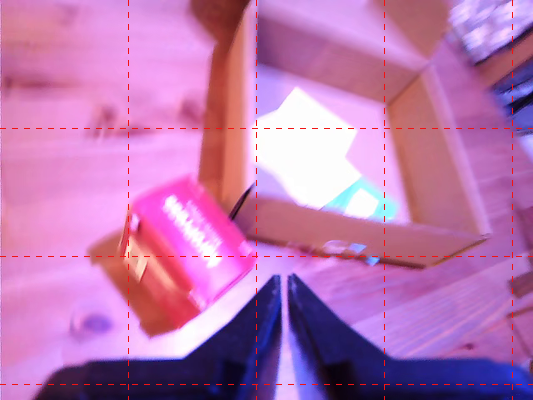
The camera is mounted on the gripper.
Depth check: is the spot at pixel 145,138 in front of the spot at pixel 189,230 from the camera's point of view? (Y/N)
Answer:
N
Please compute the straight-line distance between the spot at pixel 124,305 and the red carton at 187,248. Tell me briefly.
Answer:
That's roughly 8 centimeters.
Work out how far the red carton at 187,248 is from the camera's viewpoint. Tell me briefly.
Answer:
Somewhere near 19 centimeters.
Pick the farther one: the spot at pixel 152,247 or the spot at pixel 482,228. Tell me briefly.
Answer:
The spot at pixel 482,228, I'd say.
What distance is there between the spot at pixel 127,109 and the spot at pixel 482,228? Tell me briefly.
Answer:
Estimated: 30 centimeters.
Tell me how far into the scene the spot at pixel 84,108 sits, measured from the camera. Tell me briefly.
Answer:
Estimated at 30 centimeters.
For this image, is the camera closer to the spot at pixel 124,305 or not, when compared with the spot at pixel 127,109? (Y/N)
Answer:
Y
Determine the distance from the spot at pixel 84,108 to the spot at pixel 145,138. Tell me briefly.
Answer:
The distance is about 5 centimeters.
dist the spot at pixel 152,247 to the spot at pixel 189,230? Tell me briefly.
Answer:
It's about 2 centimeters.
